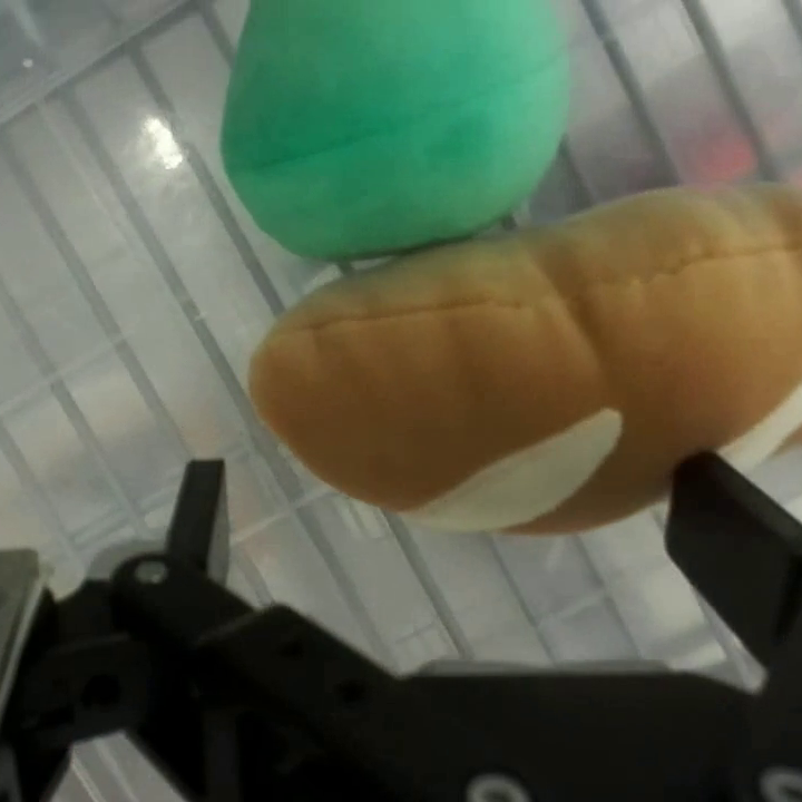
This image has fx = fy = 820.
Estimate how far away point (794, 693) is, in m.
0.084
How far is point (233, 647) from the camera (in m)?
0.093
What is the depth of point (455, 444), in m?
0.145
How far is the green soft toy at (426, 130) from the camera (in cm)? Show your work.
Actual size ≈ 6.5 cm
Edge pixels: (222, 130), (565, 130)
Size in the image = 565 - 222 = 343 px
Distance = focal length · actual size / size in the image = 820 · 6.5 / 343 = 15.5 cm
